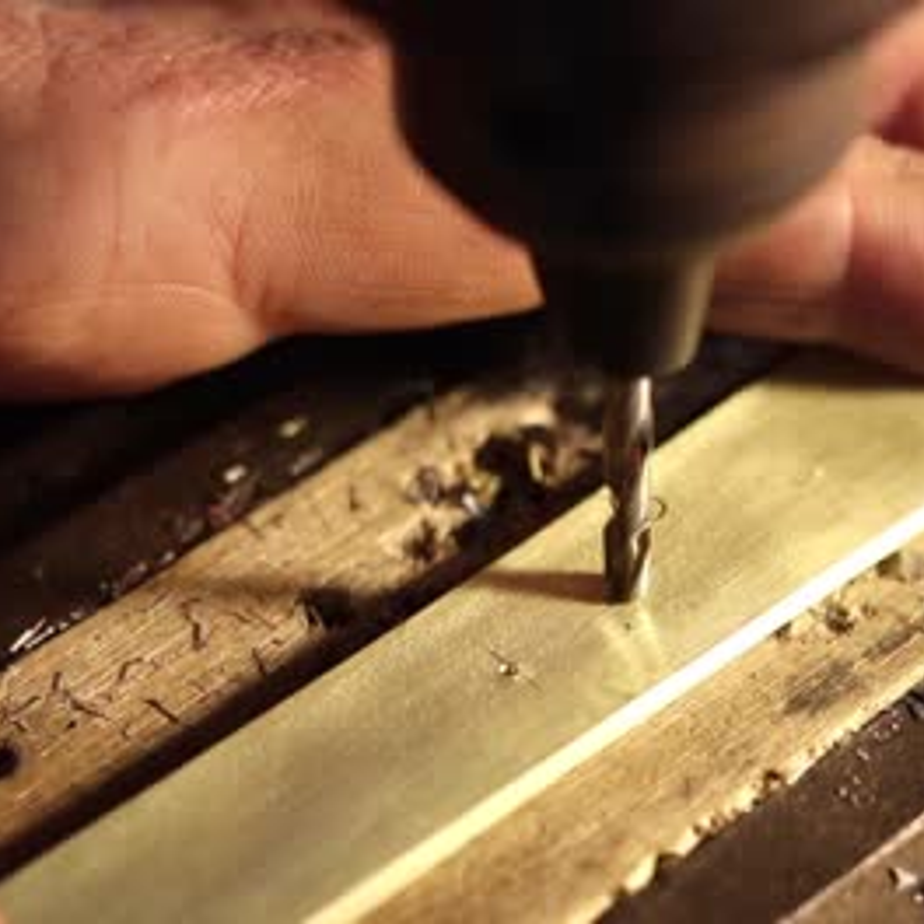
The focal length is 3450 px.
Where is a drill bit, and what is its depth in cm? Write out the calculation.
Position in the image: (628, 484)
Opposite edges: (624, 600), (631, 379)
Size in pixels = sqrt((631 - 624)**2 + (600 - 379)**2) = 221 px
Physical size ~ 2.3 cm
Distance from the camera = focal length * physical size / size in pixels = 3450 * 2.3 / 221 = 35.9 cm
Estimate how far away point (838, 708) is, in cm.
36.1
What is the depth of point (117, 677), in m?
0.37
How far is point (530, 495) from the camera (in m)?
0.39
